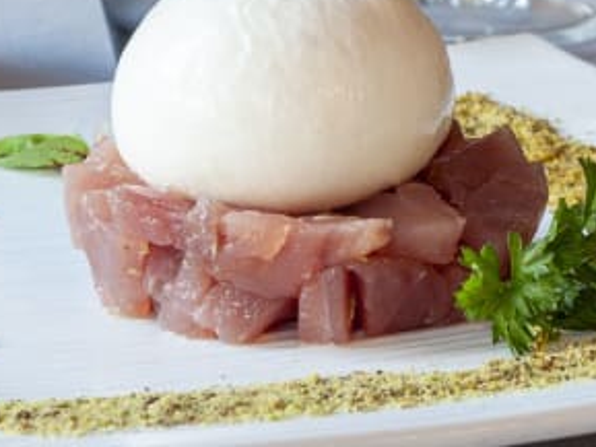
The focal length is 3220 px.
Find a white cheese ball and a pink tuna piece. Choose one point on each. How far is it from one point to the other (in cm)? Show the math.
White cheese ball: at (281, 83), depth ≈ 64.5 cm
Pink tuna piece: at (281, 246), depth ≈ 62.1 cm
Offset in the image plane ≈ 3.1 cm
Depth offset = 64.5 − 62.1 = 2.4 cm
Distance = √(offset in the image plane² + depth offset²) = √(3.1² + 2.4²) = 3.9 cm
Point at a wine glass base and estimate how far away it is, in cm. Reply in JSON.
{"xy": [512, 15], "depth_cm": 89.9}
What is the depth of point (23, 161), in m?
0.731
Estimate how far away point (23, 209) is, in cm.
70.4
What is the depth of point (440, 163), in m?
0.662
